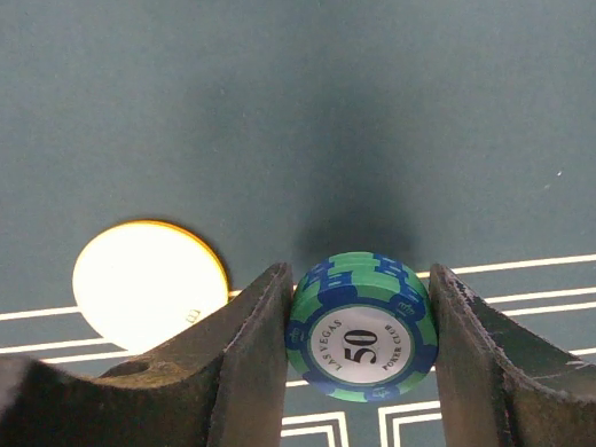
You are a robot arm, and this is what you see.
Prompt: What's the depth to the spot at 283,332 (inches)? Format: JSON
Response: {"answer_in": 5.0}

Prompt: camera to the spot at 352,167 distance pls
[inches] Format: JSON
Response: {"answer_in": 5.9}

Prompt: Say the depth of the spot at 99,181. [inches] Format: JSON
Response: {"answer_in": 6.2}

